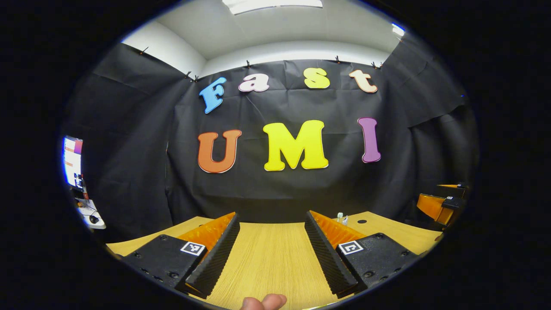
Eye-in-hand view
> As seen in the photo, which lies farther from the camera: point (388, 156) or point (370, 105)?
point (370, 105)
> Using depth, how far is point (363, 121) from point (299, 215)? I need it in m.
0.497
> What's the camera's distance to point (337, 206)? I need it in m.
0.450
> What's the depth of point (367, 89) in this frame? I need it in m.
0.473
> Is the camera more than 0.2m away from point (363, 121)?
Yes.
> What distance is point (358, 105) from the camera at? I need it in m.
0.484
